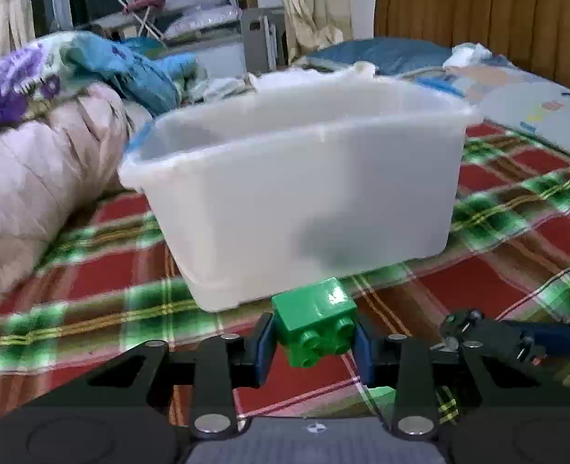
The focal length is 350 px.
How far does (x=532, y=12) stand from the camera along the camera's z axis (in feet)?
2.167

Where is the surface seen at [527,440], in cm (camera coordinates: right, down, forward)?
(4.4, 3.8, 4.3)

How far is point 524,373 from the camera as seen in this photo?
2.61 inches

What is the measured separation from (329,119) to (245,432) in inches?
13.95

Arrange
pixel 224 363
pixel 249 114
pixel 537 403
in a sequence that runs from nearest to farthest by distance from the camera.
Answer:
pixel 537 403, pixel 224 363, pixel 249 114

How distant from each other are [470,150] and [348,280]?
0.363m

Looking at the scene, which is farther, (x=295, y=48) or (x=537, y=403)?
(x=295, y=48)

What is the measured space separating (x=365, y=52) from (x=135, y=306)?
3.668 feet

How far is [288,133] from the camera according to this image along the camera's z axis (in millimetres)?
205

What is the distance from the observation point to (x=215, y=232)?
0.784 ft

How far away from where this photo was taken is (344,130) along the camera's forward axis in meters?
0.208

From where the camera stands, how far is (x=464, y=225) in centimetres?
32.9

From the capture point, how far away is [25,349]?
10.04 inches

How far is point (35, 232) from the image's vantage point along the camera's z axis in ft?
1.218

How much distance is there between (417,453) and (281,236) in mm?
208

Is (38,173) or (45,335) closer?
(45,335)

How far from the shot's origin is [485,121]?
605mm

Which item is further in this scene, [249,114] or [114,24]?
[114,24]

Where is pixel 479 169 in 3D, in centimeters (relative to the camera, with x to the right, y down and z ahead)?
(27.7, -9.3, 43.2)

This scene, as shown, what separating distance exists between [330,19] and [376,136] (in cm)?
205.4

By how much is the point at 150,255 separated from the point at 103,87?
0.352m

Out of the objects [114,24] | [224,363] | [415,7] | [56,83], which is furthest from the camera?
[114,24]

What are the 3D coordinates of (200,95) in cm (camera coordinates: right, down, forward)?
(-30.5, -48.3, 113.4)
